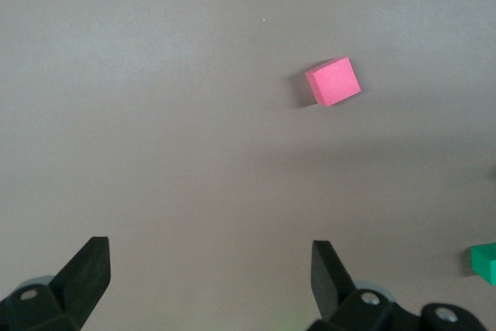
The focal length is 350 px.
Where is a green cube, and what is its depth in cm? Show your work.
Location: (491, 263)
Edge pixels: (491, 243), (491, 284)
Apparent span = 284 - 243 = 41 px
Physical span ≈ 7.4 cm
Distance from the camera = focal length × physical span / apparent span = 350 × 7.4 / 41 = 63.2 cm
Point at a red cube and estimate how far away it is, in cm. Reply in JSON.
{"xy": [334, 82], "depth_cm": 53.8}
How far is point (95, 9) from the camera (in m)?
0.58
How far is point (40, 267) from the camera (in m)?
0.66
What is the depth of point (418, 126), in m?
0.61
